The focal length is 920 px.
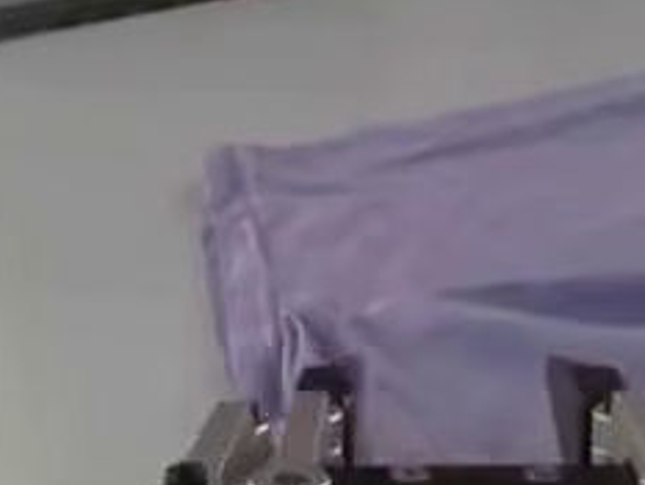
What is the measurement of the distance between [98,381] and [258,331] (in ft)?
0.20

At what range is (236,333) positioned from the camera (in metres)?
0.35

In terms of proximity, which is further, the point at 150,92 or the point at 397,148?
the point at 150,92

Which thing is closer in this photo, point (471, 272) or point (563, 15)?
point (471, 272)

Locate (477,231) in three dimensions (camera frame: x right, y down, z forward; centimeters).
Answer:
(6.6, -0.5, 38.1)

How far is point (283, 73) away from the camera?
55.1 cm

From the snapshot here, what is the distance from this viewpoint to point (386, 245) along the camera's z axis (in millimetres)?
382

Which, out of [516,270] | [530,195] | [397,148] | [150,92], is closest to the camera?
[516,270]

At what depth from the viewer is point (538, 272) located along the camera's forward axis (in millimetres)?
344

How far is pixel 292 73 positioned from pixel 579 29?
17.8cm

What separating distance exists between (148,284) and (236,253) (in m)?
0.04

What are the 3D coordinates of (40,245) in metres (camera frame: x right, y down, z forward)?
(-0.128, 0.000, 0.432)

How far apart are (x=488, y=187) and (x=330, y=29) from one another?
0.23 m

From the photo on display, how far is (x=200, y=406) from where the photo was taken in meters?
0.33

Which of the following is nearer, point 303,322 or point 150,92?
point 303,322

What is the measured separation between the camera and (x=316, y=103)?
508 millimetres

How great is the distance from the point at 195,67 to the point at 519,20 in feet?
0.68

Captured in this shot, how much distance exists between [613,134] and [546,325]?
0.15 m

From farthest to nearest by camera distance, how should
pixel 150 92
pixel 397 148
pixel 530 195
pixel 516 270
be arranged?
1. pixel 150 92
2. pixel 397 148
3. pixel 530 195
4. pixel 516 270

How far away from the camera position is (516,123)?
446 millimetres

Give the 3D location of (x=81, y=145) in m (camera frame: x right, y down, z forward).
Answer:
(-0.131, -0.054, 0.512)

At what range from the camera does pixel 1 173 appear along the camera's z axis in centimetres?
50.1

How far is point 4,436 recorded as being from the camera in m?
0.33
